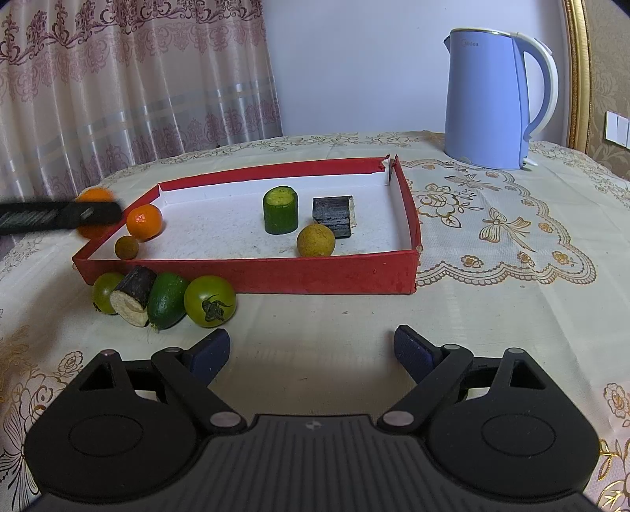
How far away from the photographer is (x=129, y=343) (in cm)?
17.5

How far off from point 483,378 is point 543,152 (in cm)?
64.0

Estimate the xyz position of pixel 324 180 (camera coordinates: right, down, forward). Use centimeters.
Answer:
(1.3, -9.5, 33.5)

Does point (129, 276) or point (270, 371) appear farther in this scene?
point (129, 276)

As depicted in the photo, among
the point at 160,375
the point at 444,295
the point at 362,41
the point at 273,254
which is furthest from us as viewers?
the point at 362,41

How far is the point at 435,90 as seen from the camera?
858 mm

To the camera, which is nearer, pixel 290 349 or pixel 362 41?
pixel 290 349

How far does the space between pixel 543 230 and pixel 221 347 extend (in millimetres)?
303

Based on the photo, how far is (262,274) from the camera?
19.0cm

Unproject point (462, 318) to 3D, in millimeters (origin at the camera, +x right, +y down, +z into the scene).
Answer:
(93, 35, 165)

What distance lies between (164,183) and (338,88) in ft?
3.153

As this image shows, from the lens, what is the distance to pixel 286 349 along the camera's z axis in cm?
16.5

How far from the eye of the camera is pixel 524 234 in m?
0.228

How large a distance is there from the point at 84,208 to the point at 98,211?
0.012m

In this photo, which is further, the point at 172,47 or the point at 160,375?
the point at 172,47

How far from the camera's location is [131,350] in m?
0.170

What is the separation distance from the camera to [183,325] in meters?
0.187

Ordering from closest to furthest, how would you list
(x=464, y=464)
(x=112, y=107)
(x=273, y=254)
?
(x=464, y=464)
(x=273, y=254)
(x=112, y=107)

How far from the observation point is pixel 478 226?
247 mm

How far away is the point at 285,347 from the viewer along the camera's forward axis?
16.6 centimetres

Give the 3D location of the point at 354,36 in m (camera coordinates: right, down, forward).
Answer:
(0.157, -0.862, 0.876)

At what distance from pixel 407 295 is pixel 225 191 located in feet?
0.876

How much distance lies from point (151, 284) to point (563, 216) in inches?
16.38
